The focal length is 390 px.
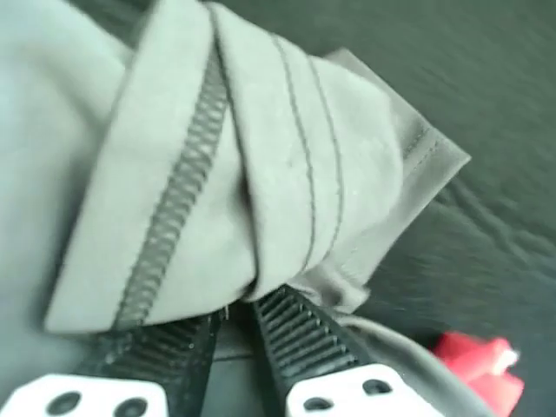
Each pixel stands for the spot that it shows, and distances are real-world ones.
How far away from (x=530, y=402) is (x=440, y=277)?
0.063 metres

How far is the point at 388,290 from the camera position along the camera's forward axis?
0.159m

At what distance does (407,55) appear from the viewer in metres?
0.146

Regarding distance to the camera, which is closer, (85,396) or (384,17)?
(85,396)

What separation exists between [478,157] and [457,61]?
3.6 centimetres

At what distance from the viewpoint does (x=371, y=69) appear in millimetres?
147

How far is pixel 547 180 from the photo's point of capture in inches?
5.74

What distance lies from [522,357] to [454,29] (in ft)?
0.425

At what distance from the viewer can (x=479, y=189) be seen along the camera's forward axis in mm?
150

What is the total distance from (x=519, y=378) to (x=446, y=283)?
49mm

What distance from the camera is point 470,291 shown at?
0.156 m

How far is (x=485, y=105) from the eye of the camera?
14.6cm

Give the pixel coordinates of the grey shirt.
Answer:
(226, 157)

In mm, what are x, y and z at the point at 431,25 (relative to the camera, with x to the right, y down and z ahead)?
(56, -65, 144)

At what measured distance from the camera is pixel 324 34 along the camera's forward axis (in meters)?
0.147

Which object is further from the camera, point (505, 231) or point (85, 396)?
point (505, 231)

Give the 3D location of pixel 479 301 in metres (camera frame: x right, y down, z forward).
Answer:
(0.080, 0.039, 0.156)
